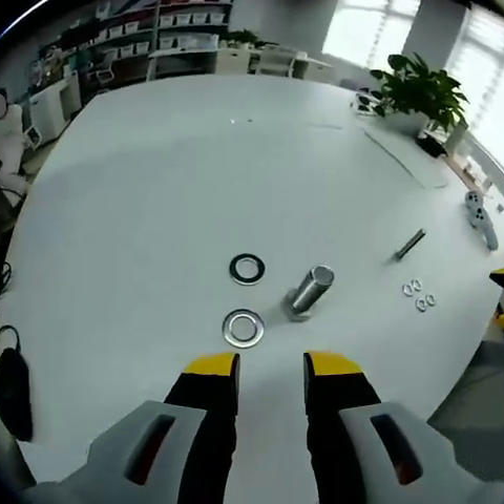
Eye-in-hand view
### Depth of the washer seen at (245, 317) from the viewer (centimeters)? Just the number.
20.0

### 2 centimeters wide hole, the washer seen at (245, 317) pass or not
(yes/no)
No

